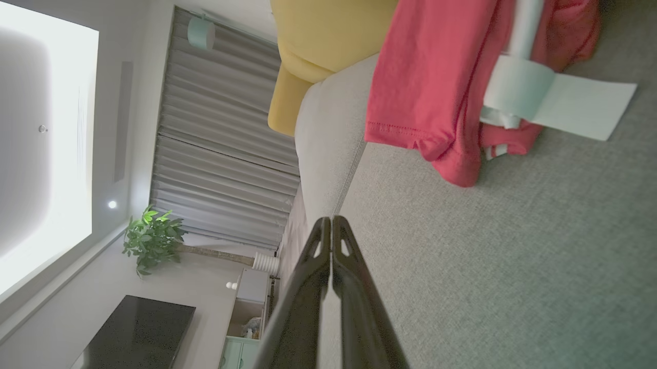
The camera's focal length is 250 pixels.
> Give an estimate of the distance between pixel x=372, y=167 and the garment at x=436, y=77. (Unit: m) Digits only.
0.17
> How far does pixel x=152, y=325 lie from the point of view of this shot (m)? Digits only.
2.34
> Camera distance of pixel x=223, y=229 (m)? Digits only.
4.01
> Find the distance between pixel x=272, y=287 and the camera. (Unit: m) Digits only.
3.40
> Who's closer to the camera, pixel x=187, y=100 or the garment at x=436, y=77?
garment at x=436, y=77
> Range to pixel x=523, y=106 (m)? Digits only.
0.12
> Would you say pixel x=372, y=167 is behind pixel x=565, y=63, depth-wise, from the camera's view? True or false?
True
